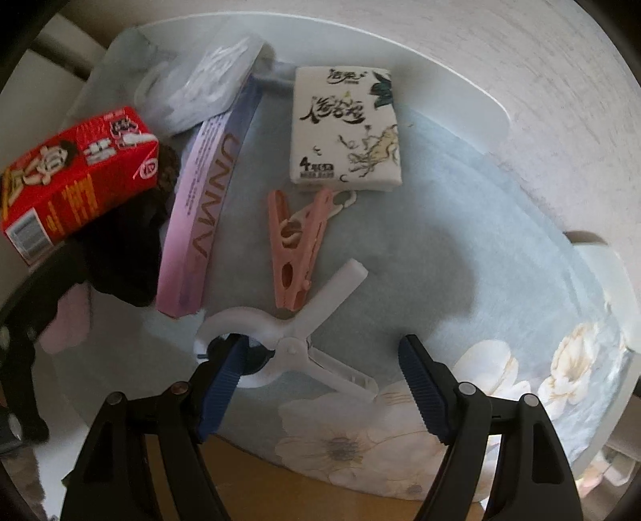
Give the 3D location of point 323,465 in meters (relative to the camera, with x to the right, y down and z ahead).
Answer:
(0.005, 0.131, 0.131)

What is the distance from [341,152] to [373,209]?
0.034m

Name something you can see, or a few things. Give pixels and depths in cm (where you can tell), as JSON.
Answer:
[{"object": "white tray", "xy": [460, 83]}, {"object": "pink clothes peg", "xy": [296, 249], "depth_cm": 10.7}, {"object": "tissue pack", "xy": [347, 124], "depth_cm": 9.4}, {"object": "pale blue flowered cloth", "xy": [460, 249], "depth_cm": 11.9}, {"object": "long pink box", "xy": [203, 209], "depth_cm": 10.2}, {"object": "white plastic clamp", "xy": [288, 344], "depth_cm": 10.4}]

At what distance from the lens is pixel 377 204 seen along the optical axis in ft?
0.382

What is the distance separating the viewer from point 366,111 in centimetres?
9.3

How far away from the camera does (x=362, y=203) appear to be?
11.6 centimetres

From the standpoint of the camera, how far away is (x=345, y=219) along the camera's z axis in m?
0.116

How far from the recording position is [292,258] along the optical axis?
0.106m

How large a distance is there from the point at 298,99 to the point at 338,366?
128 mm

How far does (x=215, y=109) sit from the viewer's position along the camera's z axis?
0.298 ft

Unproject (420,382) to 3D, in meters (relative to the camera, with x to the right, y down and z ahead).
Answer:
(0.041, 0.043, 0.084)

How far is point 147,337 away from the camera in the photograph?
0.120 m

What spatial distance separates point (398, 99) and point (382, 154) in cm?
4.7

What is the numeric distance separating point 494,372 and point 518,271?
0.068 meters

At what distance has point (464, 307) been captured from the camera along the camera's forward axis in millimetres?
122
